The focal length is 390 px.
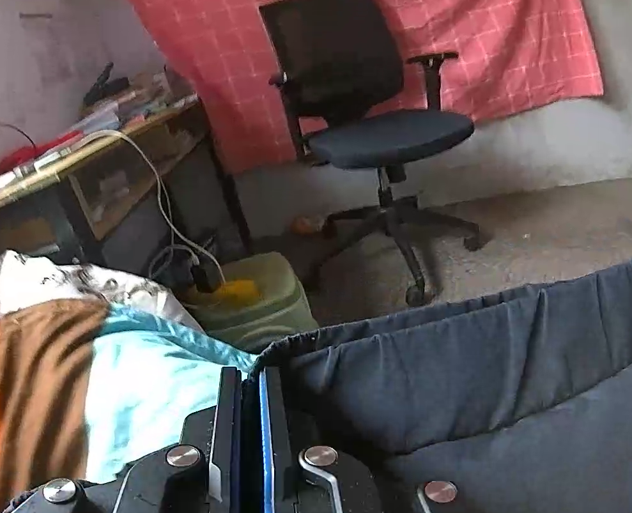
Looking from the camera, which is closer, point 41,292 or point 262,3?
point 41,292

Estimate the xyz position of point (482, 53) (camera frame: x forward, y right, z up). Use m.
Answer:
(1.364, 0.722, 0.829)

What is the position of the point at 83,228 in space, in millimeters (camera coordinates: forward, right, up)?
(563, -379, 51)

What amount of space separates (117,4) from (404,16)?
1.136 m

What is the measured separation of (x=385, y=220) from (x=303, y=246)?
1.412ft

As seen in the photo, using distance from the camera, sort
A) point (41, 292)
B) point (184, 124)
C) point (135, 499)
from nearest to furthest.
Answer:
1. point (135, 499)
2. point (41, 292)
3. point (184, 124)

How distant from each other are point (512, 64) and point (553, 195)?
0.620 meters

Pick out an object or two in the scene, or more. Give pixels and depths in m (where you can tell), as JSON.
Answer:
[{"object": "cluttered desk", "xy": [87, 154], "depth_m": 0.562}, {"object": "green bin", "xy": [254, 301], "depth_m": 0.765}, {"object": "black office chair", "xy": [368, 102], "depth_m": 1.352}, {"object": "large dark navy quilted jacket", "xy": [560, 422]}]

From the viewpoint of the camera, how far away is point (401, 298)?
3.993ft

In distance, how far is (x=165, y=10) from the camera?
47.28 inches

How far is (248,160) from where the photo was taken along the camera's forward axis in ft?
4.938

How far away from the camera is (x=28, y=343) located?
30.5 cm

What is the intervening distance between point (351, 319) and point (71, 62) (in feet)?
4.307

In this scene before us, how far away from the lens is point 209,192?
166.7 cm

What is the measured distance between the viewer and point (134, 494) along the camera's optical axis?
0.059 meters

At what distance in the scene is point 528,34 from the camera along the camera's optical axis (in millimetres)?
1327

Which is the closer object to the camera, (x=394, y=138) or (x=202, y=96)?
(x=394, y=138)

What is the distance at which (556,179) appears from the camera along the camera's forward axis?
1.639 metres
